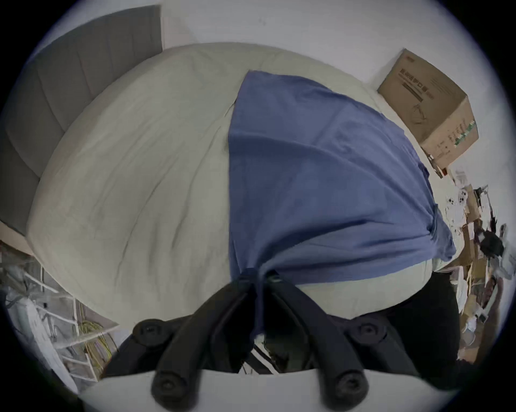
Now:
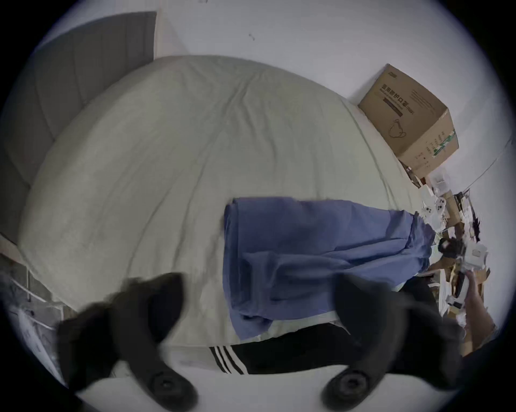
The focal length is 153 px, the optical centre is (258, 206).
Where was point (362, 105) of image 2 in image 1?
[381, 89]
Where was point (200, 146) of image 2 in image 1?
[209, 120]
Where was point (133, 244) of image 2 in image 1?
[133, 221]
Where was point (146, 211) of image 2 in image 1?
[148, 187]
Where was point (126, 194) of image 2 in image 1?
[130, 171]
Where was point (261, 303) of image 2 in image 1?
moved
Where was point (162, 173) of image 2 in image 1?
[168, 148]
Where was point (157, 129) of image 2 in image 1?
[165, 107]
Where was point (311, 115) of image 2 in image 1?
hidden
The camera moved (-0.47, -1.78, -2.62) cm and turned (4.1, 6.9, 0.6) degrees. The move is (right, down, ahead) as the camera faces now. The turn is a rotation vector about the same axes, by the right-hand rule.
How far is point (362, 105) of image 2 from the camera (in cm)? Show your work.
Same point in image 1: (381, 89)
Lens distortion: too large to triangulate
Depth ≈ 84.9 cm
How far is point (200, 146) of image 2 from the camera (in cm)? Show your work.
Same point in image 1: (209, 120)
Lens distortion: too large to triangulate
Depth ≈ 22.7 cm
